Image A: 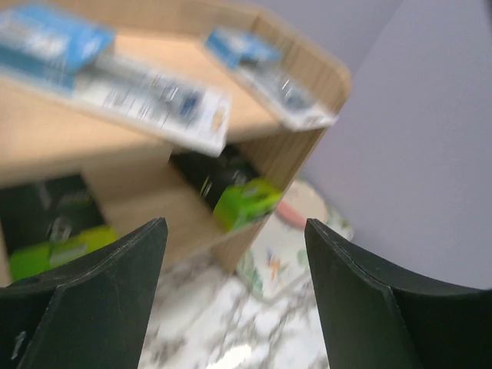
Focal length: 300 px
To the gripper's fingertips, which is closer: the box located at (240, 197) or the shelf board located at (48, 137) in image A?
The shelf board

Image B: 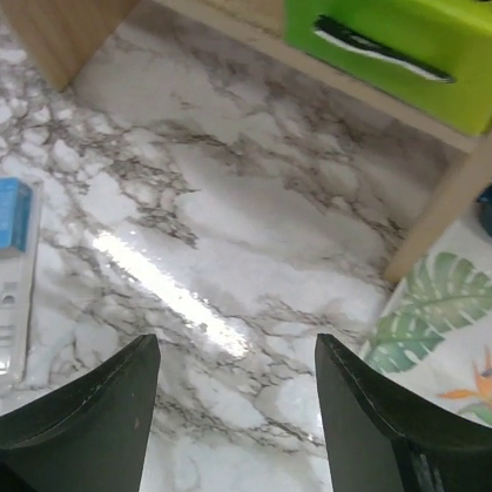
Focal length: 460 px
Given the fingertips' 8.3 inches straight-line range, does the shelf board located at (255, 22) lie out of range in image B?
No

